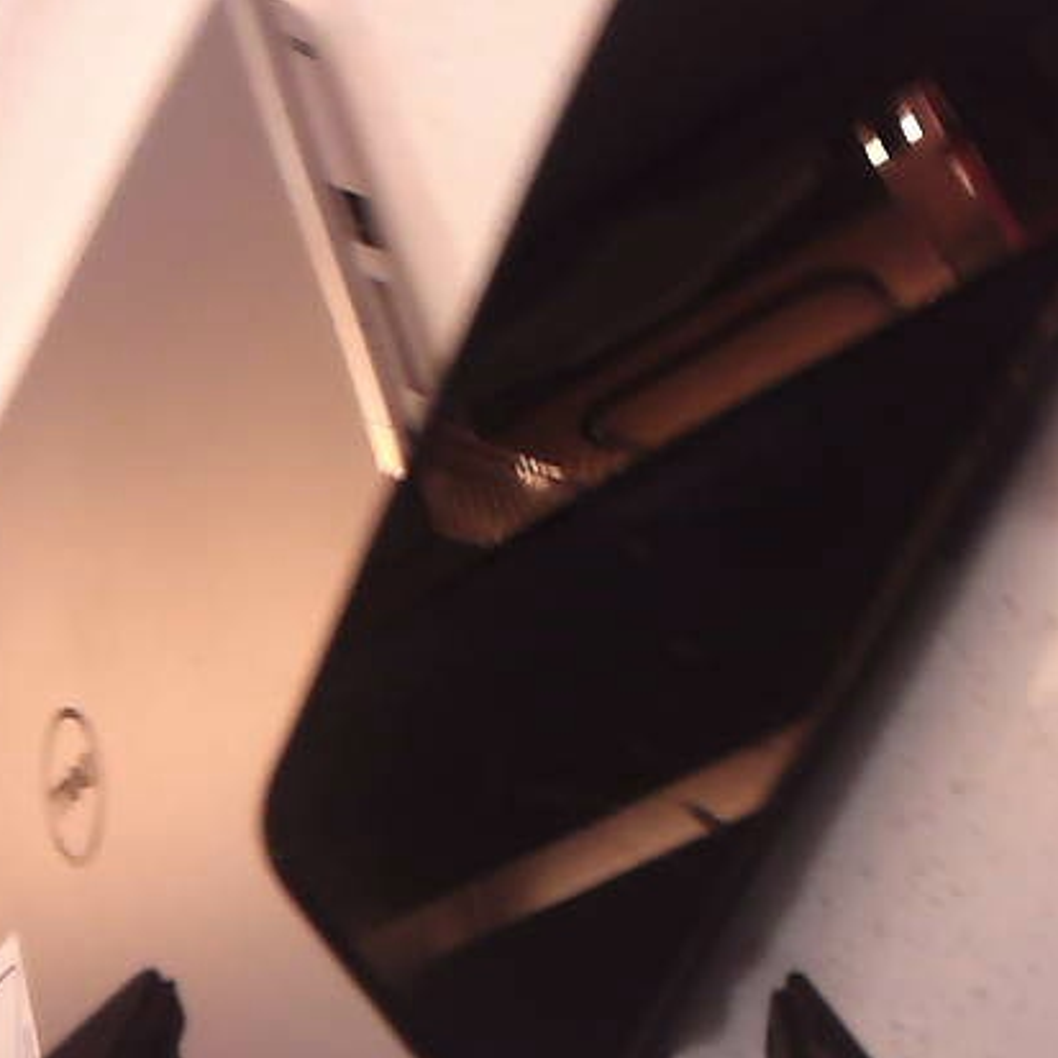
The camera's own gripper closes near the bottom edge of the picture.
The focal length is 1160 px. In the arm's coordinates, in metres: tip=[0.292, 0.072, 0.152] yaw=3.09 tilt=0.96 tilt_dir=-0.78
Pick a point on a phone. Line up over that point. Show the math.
Phone: pixel (841, 198)
Spot straight below the gripper: (942, 885)
Error right in the picture ~ -0.006 m
Error up in the picture ~ 0.084 m
Picture right, in the arm's axes = (cos(yaw), sin(yaw)) = (cos(3.09), sin(3.09)) = (-0.999, 0.052)
Picture up, in the arm's axes = (-sin(yaw), cos(yaw)) = (-0.052, -0.999)
Move = error right * picture right + error up * picture up = -0.006 * (-0.999, 0.052) + 0.084 * (-0.052, -0.999) = (0.002, -0.084) m
New position = tip + move = (0.292, 0.072) + (0.002, -0.084) = (0.294, -0.012) m
Length of the move = sqrt(0.002**2 + (-0.084)**2) = 0.084 m
Lined up before moving (within 0.02 m)? 0.084 >= 0.02, so no
